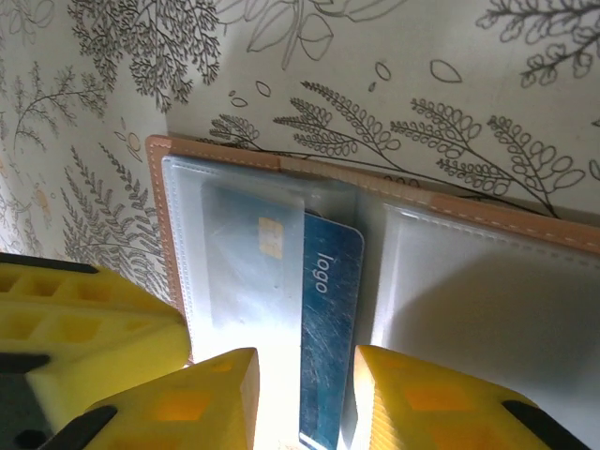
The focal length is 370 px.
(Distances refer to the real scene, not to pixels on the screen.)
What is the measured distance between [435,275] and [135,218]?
0.135 meters

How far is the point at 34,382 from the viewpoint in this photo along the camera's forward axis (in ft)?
0.251

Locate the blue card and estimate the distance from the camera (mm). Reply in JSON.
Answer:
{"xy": [330, 310], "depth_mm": 101}

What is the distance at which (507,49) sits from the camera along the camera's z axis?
6.5cm

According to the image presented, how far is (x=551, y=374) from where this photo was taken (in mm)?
76

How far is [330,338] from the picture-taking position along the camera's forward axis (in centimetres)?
10.5

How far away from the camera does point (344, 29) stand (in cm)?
8.1

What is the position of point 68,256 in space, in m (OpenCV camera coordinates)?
(-0.150, 0.020, 0.233)

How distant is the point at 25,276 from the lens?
10.6cm

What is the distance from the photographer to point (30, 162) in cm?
21.6

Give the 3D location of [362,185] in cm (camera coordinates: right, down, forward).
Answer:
(1.5, -1.0, 9.0)

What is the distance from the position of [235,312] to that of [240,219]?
38mm

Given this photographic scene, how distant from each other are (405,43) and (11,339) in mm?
109

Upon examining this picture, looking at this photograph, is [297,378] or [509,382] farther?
[297,378]

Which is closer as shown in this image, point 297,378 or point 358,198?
point 358,198

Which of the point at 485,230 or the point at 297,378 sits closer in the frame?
the point at 485,230

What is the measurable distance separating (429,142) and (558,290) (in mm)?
39

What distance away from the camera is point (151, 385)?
71 millimetres
